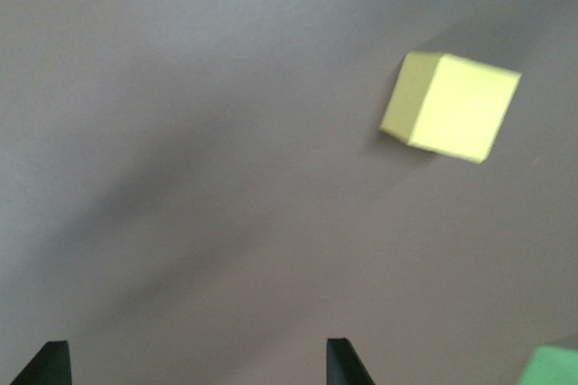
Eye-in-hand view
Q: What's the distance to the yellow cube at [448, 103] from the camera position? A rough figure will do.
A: It's roughly 30 centimetres from the lens.
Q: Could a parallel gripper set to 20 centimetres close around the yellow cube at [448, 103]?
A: yes
